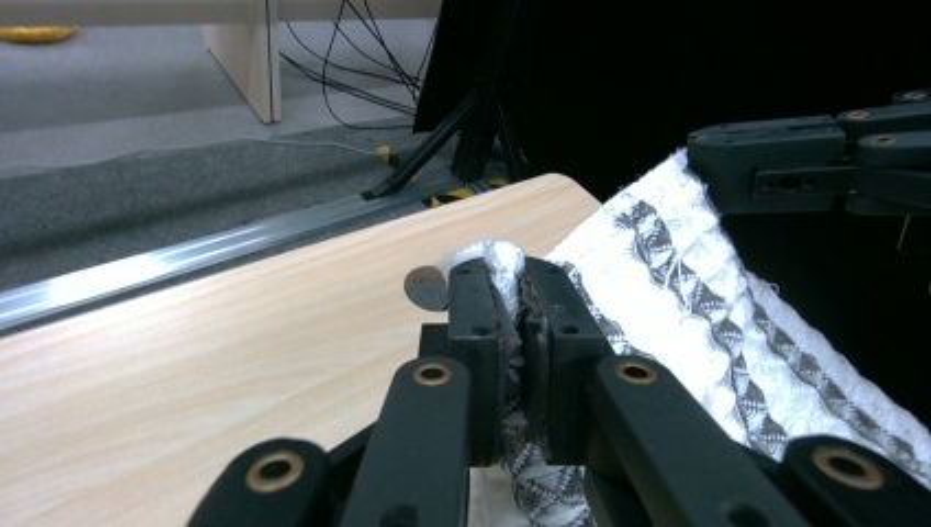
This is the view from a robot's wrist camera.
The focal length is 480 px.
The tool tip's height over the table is 8in.
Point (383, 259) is 0in above the table.
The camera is 12in above the table.
